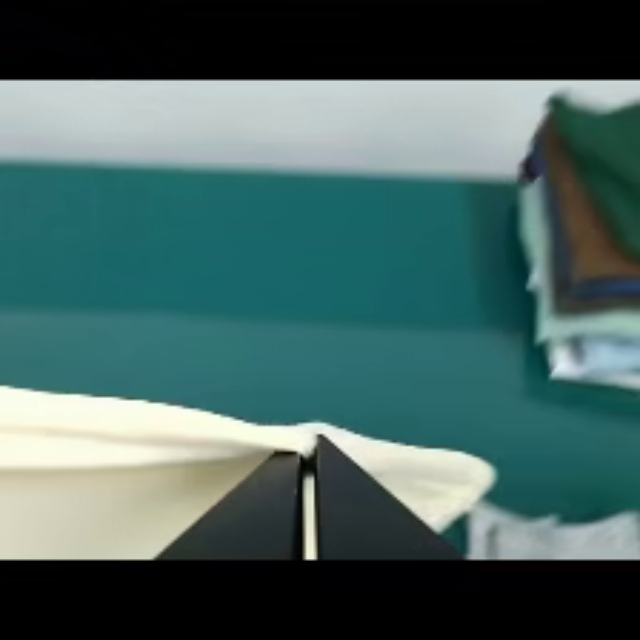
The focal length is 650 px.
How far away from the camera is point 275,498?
0.127m

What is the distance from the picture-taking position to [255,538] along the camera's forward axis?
4.33 inches

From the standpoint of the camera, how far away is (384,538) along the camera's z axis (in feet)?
0.356

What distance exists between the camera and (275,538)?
0.112 m

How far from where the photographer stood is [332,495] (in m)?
0.128

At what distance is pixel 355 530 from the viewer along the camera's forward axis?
0.112 metres

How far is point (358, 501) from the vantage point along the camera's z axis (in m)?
0.124

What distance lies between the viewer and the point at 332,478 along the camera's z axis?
0.136 meters
